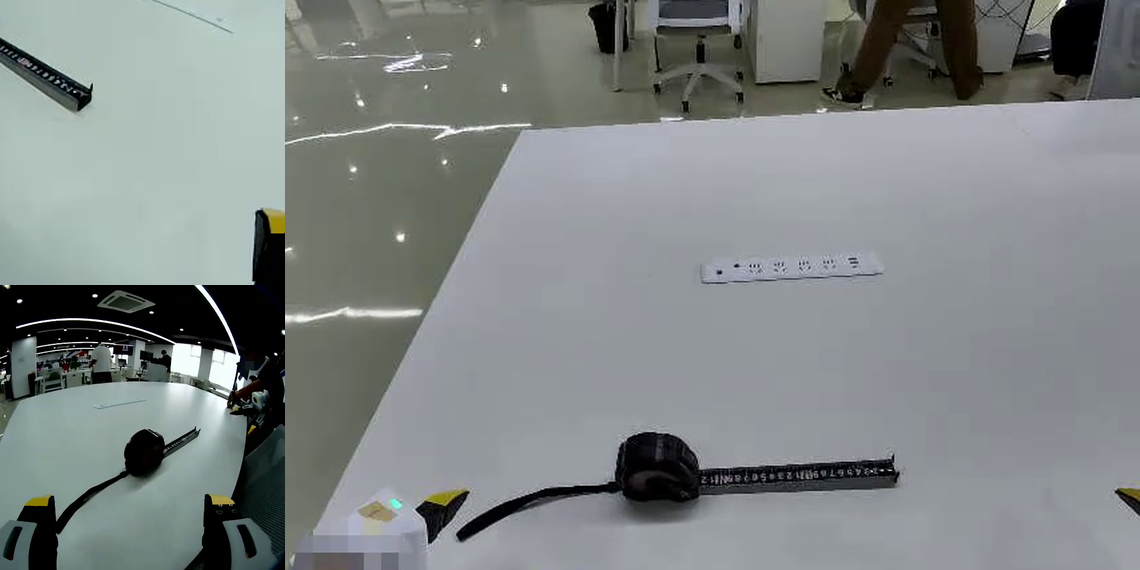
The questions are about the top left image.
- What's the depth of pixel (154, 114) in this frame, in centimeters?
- Around 32.0 centimeters
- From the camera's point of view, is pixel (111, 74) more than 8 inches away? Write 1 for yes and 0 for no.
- 1
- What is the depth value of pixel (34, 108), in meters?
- Around 0.283 meters
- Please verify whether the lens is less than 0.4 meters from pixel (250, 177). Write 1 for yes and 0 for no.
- 1
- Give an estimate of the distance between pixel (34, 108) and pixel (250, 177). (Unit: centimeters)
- Around 25.3 centimeters
